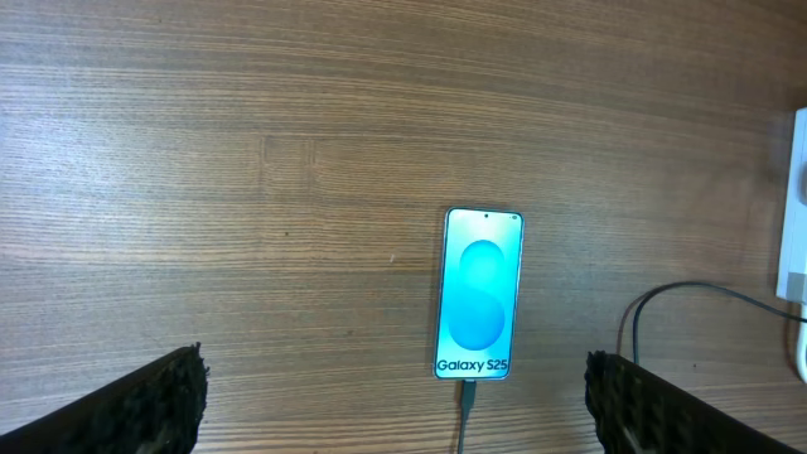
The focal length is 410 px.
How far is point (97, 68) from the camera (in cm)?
28.2
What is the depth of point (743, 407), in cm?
43.7
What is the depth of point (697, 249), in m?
0.411
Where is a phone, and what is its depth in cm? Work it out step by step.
Position in the image: (483, 238)
Edges: (471, 379), (485, 209)
Size in pixels = √((485 - 471)² + (379 - 209)²) = 171 px
Physical size ≈ 14.6 cm
Depth = focal length × physical size / size in pixels = 410 × 14.6 / 171 = 35.0 cm
